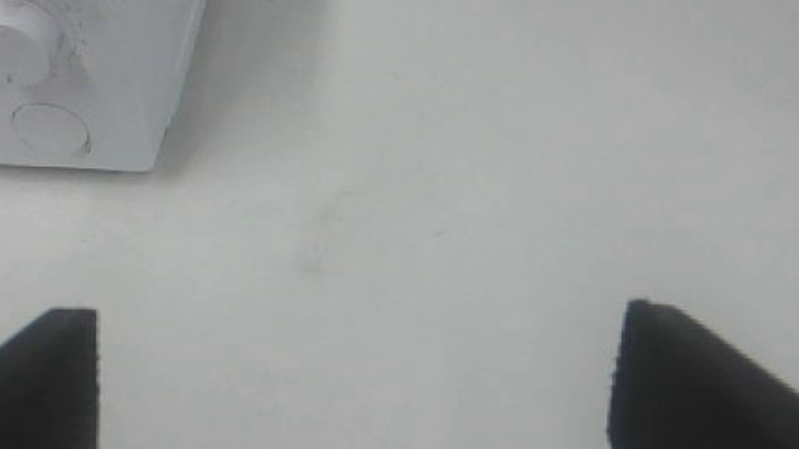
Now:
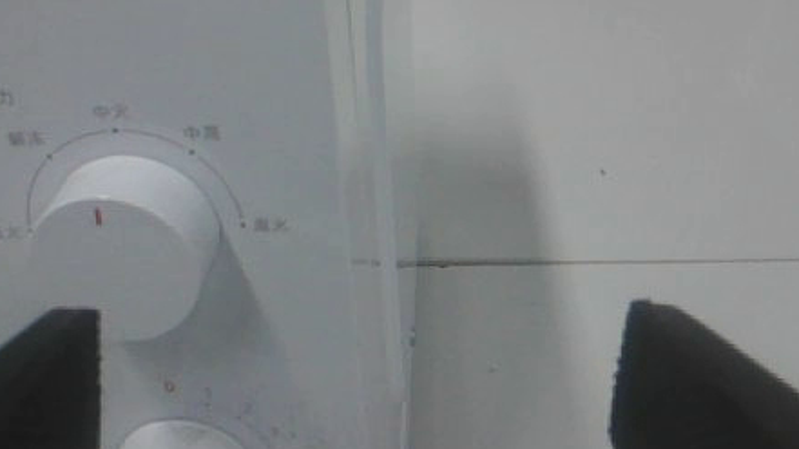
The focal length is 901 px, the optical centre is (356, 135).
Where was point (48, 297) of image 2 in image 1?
out of view
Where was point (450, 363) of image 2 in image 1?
out of view
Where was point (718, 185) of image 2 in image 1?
out of view
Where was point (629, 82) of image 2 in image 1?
out of view
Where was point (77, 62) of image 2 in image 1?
out of view
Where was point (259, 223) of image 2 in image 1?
out of view
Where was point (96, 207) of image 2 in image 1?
out of view
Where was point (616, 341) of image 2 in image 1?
out of view
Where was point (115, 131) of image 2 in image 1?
out of view
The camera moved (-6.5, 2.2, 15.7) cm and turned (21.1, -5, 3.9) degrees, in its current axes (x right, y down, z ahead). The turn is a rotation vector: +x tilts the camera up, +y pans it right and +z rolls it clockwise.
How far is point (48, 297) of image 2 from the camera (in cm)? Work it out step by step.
Same point in image 1: out of view, so can't triangulate
Depth by eye ≈ 19.1 cm
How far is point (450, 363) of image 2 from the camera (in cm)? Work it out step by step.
Same point in image 1: out of view, so can't triangulate
Depth by eye ≈ 42.9 cm
